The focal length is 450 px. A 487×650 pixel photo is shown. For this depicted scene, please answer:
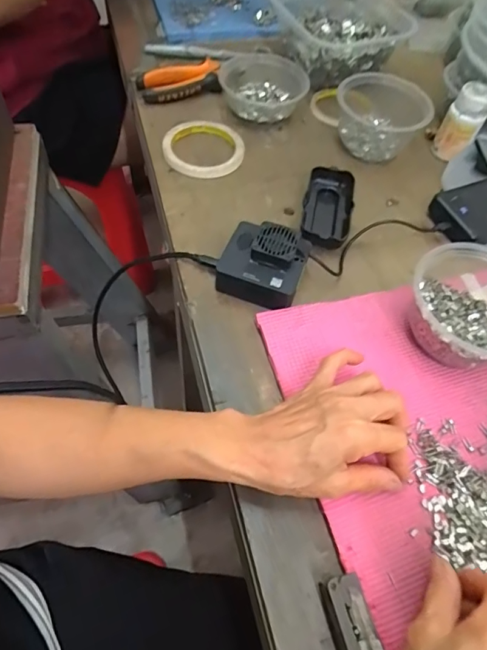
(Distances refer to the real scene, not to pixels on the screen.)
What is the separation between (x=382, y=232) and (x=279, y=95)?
0.248 meters

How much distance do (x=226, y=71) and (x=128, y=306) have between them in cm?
53.5

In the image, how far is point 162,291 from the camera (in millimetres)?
1213

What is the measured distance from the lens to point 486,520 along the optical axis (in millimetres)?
330

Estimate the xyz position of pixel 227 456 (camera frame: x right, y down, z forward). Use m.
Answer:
(-0.011, 0.090, 0.304)

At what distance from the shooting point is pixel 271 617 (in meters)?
0.306

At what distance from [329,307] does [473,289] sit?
6.23 inches

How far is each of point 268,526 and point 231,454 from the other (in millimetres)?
76

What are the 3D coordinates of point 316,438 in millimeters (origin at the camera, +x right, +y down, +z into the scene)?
(49, 76, 299)

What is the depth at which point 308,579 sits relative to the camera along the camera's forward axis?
1.046 ft

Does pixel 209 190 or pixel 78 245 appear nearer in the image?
pixel 209 190

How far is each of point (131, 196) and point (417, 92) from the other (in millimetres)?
1034

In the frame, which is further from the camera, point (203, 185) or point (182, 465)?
point (203, 185)

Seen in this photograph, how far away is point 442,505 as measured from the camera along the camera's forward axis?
337 millimetres

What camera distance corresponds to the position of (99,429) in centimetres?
31.5

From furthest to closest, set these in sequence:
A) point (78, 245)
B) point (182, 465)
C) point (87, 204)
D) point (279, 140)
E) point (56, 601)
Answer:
point (87, 204) → point (78, 245) → point (279, 140) → point (56, 601) → point (182, 465)

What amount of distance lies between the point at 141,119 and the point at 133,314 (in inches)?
20.12

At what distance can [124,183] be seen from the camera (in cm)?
130.5

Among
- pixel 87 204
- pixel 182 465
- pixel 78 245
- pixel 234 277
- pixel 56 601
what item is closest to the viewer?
pixel 182 465

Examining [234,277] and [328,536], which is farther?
[234,277]

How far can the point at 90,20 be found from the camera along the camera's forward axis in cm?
79.0

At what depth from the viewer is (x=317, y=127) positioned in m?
0.580

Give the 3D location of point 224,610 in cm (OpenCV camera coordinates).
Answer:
(-2.2, 33.1, 51.6)
